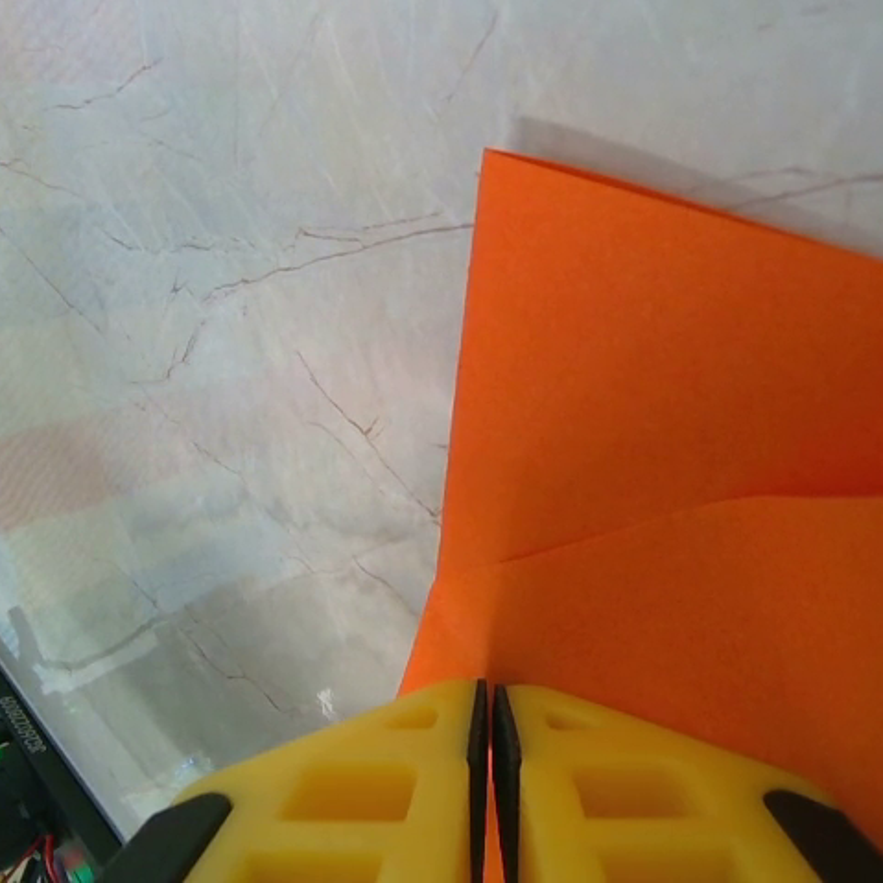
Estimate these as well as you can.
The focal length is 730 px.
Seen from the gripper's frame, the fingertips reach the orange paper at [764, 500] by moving 2.2 cm right, 4.2 cm up and 1.6 cm back.
